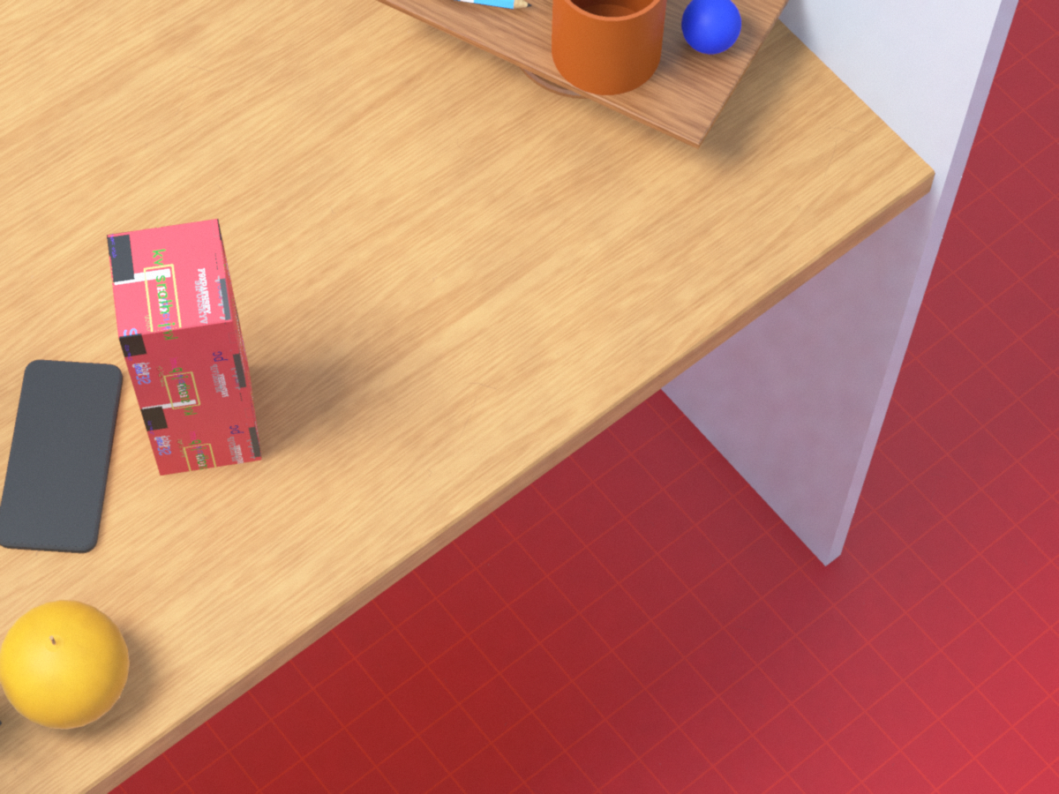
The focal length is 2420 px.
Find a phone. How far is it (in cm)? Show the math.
Pixel: (60, 456)
Edges: (11, 448), (108, 464)
Apparent span = √((108 − 11)² + (464 − 448)²) = 98 px
Real span ≈ 6.9 cm
Depth = focal length × real span / apparent span = 2420 × 6.9 / 98 = 170.4 cm
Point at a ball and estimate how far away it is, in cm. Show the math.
Pixel: (710, 25)
Edges: (681, 26), (740, 26)
Apparent span = 740 − 681 = 59 px
Real span ≈ 4.2 cm
Depth = focal length × real span / apparent span = 2420 × 4.2 / 59 = 172.3 cm
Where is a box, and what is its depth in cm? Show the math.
Pixel: (184, 345)
Edges: (124, 356), (241, 338)
Apparent span = √((241 − 124)² + (356 − 338)²) = 118 px
Real span ≈ 7.3 cm
Depth = focal length × real span / apparent span = 2420 × 7.3 / 118 = 149.7 cm
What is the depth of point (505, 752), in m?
2.342
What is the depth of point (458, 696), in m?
2.367
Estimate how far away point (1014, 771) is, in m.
2.339
